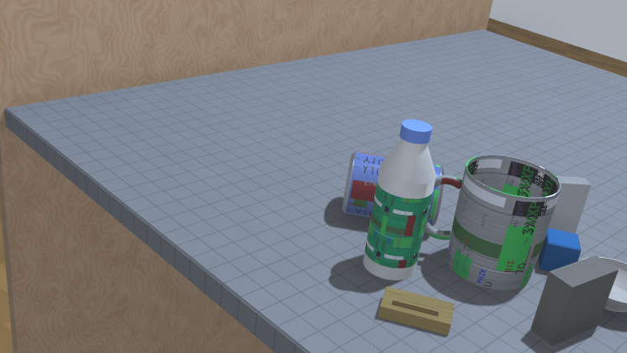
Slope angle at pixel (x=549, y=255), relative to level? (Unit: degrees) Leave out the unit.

90

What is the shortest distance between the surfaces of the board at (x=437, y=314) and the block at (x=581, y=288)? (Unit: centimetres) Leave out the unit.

7.7

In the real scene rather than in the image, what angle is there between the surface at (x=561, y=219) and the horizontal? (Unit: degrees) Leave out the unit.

90

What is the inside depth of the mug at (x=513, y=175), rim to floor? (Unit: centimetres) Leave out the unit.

10.8

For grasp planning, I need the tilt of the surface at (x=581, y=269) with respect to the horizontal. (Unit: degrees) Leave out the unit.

0

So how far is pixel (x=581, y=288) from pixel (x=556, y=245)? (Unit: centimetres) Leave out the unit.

12.7

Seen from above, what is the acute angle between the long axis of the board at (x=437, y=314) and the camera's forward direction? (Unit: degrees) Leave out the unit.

78

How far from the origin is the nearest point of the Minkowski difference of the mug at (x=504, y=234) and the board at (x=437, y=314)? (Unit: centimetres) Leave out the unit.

6.5

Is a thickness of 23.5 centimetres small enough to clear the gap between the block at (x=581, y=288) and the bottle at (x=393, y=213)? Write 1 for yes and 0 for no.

0

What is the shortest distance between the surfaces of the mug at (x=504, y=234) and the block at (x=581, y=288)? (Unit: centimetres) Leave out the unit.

5.1

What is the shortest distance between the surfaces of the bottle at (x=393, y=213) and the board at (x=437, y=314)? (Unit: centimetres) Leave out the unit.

3.1

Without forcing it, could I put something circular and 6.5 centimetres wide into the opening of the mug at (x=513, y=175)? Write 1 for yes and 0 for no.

1

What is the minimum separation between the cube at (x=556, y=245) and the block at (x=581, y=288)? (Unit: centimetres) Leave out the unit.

6.5

